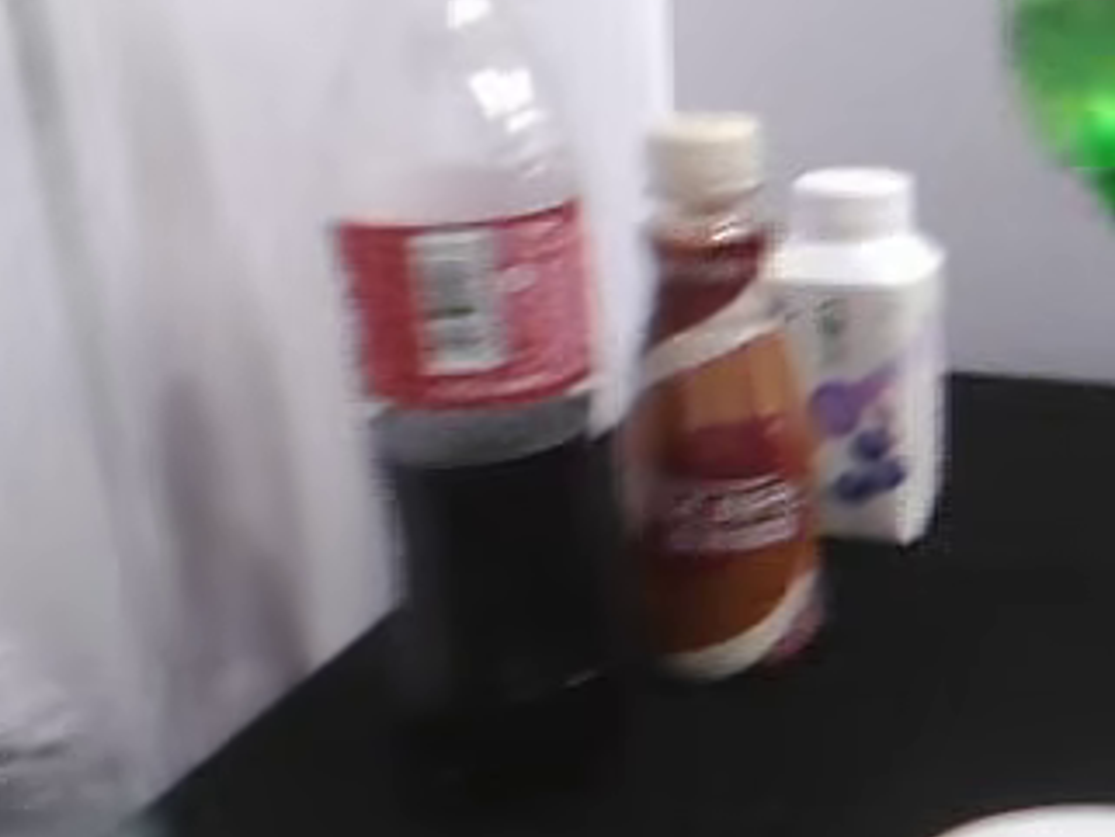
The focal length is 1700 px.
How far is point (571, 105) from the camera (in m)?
0.605
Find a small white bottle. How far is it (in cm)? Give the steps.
Location: (859, 404)
Edges: (856, 168), (856, 540)
Apparent size = 540 - 168 = 372 px
Real size: about 11.7 cm
Distance from the camera = focal length * real size / apparent size = 1700 * 11.7 / 372 = 53.5 cm
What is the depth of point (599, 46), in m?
0.625
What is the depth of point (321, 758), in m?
0.424
